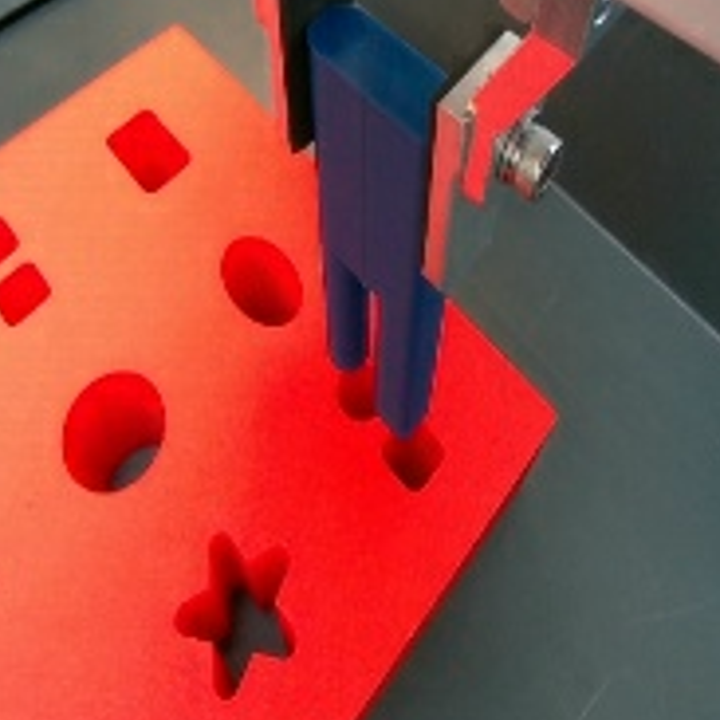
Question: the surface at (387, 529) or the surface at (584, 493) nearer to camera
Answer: the surface at (387, 529)

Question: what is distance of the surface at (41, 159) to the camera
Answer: 25.9 cm

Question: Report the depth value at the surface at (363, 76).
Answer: 12.6 cm

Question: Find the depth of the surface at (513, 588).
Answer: 25.1 cm

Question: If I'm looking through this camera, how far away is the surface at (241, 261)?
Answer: 25.4 cm

